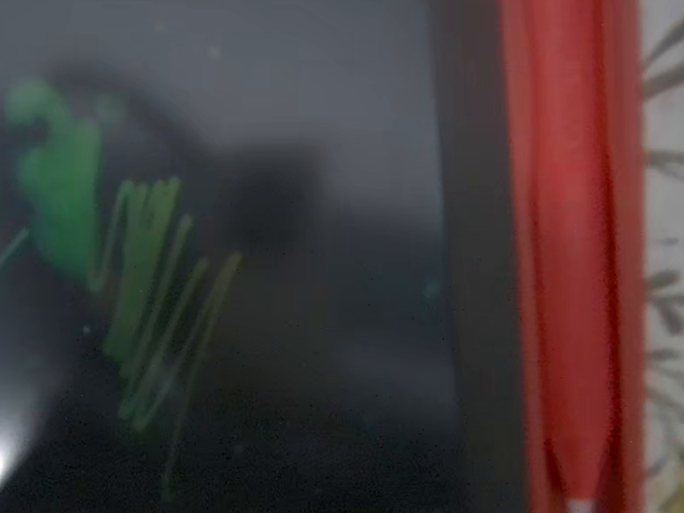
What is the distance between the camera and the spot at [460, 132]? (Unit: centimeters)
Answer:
About 9.0 centimeters.
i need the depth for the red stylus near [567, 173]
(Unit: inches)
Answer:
About 3.6 inches.
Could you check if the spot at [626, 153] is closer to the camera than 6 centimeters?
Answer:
No.
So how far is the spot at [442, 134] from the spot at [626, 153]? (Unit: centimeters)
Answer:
About 2.4 centimeters.
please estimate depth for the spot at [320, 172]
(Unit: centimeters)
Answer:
About 8.8 centimeters.
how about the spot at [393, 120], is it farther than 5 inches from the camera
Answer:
No.
